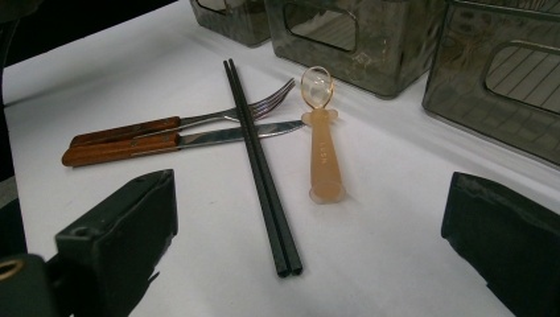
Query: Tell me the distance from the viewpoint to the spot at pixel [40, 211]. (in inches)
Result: 8.4 inches.
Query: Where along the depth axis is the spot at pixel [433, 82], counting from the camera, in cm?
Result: 18.9 centimetres.
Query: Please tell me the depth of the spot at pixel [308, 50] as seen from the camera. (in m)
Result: 0.264 metres.
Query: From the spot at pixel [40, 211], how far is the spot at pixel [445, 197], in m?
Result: 0.278 metres.
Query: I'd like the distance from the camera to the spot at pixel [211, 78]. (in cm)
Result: 30.4 centimetres.
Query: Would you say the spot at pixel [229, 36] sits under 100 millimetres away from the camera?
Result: No.
